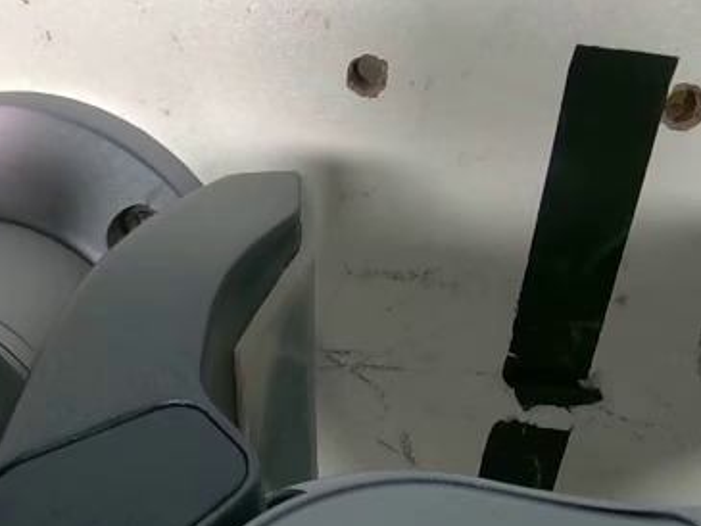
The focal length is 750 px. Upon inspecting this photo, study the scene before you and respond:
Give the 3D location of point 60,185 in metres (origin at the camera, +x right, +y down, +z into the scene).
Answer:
(-0.063, -0.017, 0.157)

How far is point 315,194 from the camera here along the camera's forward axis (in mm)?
171

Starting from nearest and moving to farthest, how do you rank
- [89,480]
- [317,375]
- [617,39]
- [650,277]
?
[89,480] → [617,39] → [650,277] → [317,375]

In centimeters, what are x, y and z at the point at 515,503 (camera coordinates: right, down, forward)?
(1.3, 2.0, 6.2)

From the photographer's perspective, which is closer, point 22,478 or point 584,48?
point 22,478

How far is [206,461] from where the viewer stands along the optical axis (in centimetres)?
6.8

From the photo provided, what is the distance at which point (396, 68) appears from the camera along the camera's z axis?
0.510 ft

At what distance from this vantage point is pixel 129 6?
156mm

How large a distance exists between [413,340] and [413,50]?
6.9 centimetres

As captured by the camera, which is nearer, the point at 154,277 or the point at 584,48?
the point at 154,277

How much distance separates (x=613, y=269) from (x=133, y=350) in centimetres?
12.1

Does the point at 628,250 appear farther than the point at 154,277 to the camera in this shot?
Yes

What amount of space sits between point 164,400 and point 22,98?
0.384 feet

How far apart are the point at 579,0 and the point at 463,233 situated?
0.052m

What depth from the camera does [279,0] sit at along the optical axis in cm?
15.2

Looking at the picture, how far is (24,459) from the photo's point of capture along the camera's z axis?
0.226ft

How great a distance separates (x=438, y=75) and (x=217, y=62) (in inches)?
1.84

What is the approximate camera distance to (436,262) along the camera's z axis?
0.174 meters

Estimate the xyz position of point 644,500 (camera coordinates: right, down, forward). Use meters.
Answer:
(0.075, 0.061, 0.198)

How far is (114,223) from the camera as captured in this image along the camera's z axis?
159 mm

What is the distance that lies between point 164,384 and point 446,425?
13.0 cm

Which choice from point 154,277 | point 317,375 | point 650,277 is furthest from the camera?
point 317,375

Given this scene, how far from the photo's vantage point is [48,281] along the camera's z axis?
0.482ft
